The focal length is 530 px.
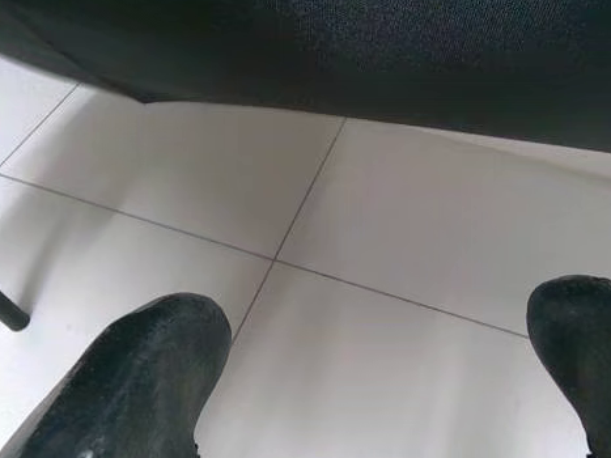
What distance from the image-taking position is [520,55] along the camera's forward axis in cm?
13.9

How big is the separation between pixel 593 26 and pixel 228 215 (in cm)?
75.3

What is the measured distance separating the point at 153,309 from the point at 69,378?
19mm

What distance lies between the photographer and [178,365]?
0.08 meters

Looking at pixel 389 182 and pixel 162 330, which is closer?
pixel 162 330

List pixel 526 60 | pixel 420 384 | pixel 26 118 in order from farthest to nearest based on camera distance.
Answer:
1. pixel 26 118
2. pixel 420 384
3. pixel 526 60

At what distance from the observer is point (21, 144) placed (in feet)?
3.07

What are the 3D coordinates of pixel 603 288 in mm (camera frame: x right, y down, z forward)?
(50, 10, 86)

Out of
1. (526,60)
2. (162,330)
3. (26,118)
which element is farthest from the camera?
(26,118)

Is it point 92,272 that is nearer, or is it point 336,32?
point 336,32

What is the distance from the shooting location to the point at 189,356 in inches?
3.19

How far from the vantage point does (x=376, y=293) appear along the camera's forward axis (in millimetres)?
803

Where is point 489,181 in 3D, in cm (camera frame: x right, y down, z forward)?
(30.8, -8.0, 87.5)

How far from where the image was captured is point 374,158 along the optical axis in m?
0.91

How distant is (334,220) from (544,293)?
29.17 inches

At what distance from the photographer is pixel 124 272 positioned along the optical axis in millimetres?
812

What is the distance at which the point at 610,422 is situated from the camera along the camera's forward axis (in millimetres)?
73

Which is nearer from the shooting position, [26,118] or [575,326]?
[575,326]

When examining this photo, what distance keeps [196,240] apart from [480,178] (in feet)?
1.56

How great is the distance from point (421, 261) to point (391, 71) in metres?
0.66

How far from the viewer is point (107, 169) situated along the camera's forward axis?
905mm

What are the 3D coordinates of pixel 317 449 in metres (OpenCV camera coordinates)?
(0.015, 0.276, 0.654)

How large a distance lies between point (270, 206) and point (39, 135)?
425mm
